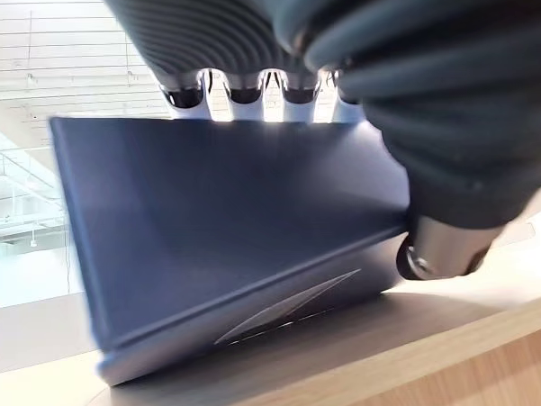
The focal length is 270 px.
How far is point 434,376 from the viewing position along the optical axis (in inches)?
4.68

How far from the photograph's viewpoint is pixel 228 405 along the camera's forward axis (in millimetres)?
76

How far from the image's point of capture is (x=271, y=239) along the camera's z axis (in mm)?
91

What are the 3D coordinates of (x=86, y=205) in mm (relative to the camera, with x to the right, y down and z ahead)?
(-55, 1, 85)

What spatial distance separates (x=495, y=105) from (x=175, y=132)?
94mm

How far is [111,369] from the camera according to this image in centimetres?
7.8

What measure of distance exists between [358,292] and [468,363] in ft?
0.190

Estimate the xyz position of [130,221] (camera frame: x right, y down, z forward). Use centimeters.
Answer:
(-4.2, 0.6, 8.5)

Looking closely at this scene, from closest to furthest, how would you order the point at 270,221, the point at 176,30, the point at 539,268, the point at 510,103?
the point at 510,103, the point at 176,30, the point at 270,221, the point at 539,268

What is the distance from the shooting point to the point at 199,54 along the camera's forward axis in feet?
0.268

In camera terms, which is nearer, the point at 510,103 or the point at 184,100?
the point at 510,103

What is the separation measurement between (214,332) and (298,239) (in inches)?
1.75

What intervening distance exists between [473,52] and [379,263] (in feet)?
0.272

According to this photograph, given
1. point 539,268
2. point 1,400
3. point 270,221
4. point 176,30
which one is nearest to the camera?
point 176,30

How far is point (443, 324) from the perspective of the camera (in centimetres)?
10.4

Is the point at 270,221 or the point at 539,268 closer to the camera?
the point at 270,221

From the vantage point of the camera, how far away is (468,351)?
0.321ft

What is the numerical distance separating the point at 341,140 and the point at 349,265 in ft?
0.184

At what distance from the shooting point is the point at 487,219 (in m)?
0.076

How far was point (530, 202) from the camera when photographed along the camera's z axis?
71mm

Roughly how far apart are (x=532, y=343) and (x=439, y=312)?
65mm

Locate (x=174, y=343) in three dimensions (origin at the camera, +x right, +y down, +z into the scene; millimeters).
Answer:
(-30, 44, 86)

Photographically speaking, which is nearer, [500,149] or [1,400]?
[500,149]
